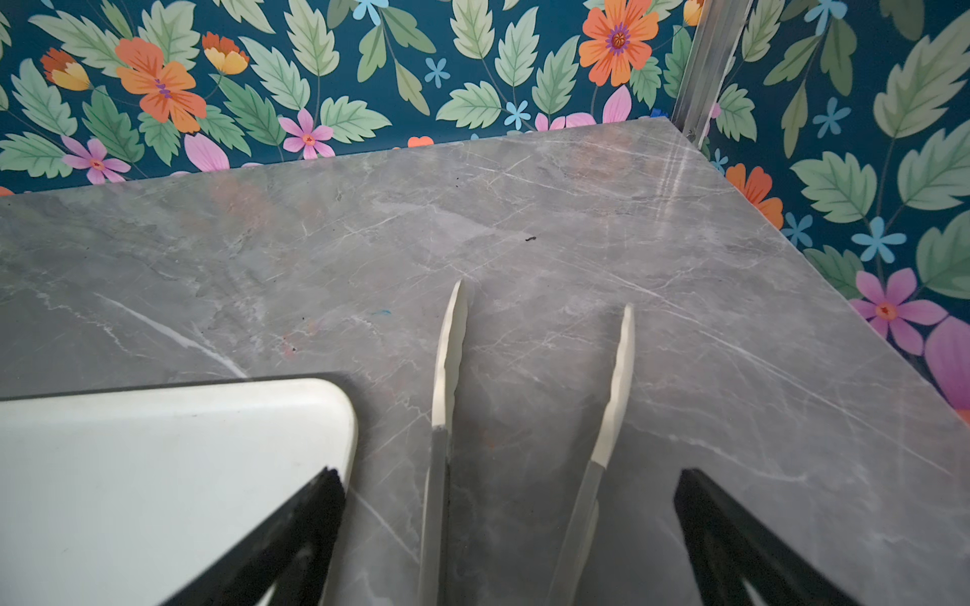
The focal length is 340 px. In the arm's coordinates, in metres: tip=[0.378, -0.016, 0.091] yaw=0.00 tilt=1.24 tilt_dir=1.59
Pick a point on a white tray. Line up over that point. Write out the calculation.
White tray: at (139, 478)
Where the gripper would land: (517, 545)
Offset right in the picture ≈ -0.193 m
Offset up in the picture ≈ 0.030 m
Picture right, in the arm's axes = (cos(yaw), sin(yaw)) = (cos(0.00), sin(0.00)) = (1.000, 0.000)
Picture up, in the arm's axes = (-sin(yaw), cos(yaw)) = (0.000, 1.000)
Move = offset right × picture right + offset up × picture up = -0.193 × (1.000, 0.000) + 0.030 × (0.000, 1.000) = (-0.193, 0.030) m
Target = tip + move = (0.378, -0.016) + (-0.193, 0.030) = (0.185, 0.014) m
Distance to move = √((-0.193)² + 0.030²) = 0.195 m
Lined up before moving (within 0.02 m)? 0.195 ≥ 0.02, so no
